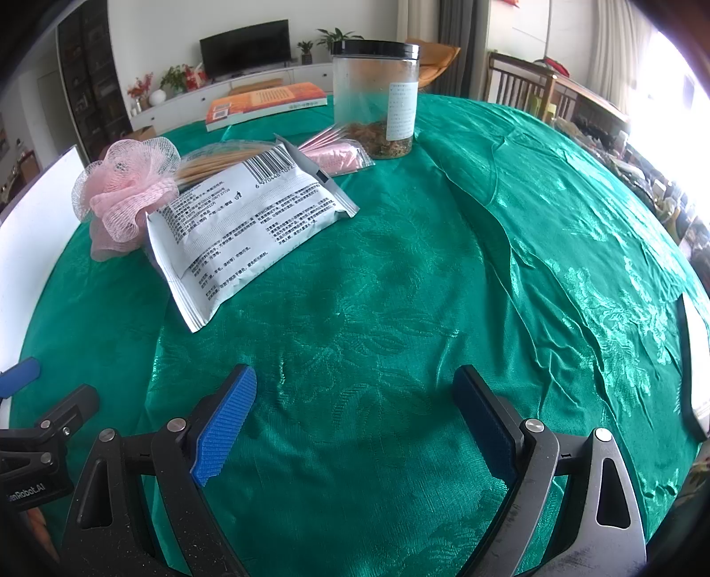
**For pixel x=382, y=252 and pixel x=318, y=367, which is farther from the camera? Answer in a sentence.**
Out of pixel x=382, y=252 and pixel x=318, y=367, the one further from the camera is pixel x=382, y=252.

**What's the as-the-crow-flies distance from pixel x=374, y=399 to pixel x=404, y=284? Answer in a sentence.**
The Euclidean distance from pixel x=374, y=399 to pixel x=404, y=284 measures 65 mm.

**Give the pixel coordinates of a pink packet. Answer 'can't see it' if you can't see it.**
x=336, y=155

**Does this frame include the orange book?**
Yes

